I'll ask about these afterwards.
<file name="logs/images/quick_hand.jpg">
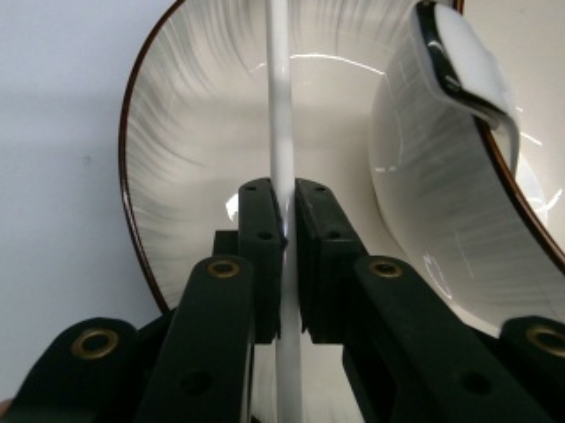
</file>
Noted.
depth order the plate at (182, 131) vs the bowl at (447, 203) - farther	The plate
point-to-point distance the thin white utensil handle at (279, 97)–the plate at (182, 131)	3.4 centimeters
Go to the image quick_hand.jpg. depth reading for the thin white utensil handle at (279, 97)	11.1 centimeters
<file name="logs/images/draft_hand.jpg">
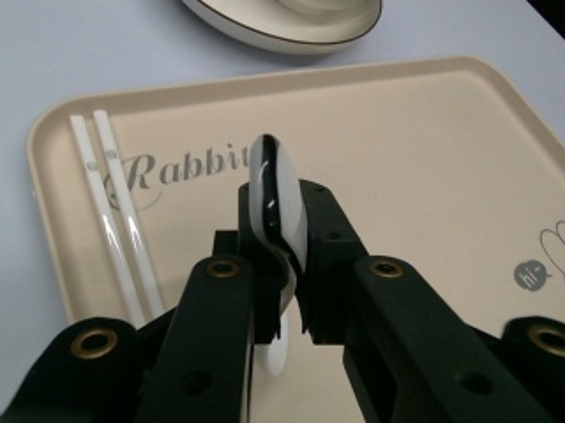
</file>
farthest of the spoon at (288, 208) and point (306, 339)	Point (306, 339)
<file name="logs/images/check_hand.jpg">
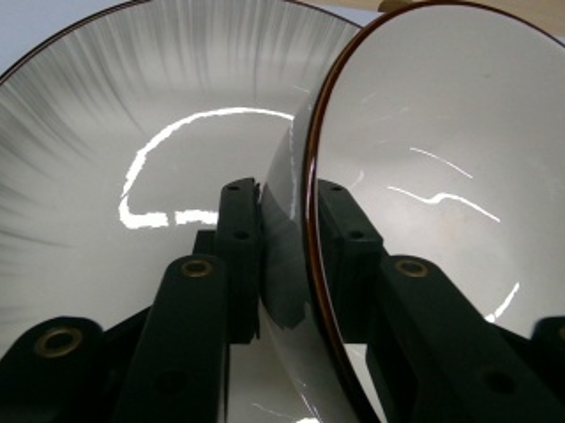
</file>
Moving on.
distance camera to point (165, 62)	12.5 centimeters
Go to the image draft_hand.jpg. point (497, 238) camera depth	26.9 centimeters
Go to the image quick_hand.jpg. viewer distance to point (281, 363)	9.3 centimeters
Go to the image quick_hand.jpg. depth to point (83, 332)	5.9 centimeters
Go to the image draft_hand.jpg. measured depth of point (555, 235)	29.3 centimeters
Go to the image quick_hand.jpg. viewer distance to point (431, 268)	10.7 centimeters
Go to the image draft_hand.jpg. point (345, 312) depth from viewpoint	8.5 centimeters
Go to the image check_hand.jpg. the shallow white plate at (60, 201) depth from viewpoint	10.6 centimeters
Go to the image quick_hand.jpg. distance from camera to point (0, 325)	9.5 centimeters
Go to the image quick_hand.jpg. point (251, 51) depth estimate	14.5 centimeters
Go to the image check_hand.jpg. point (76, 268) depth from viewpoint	10.4 centimeters
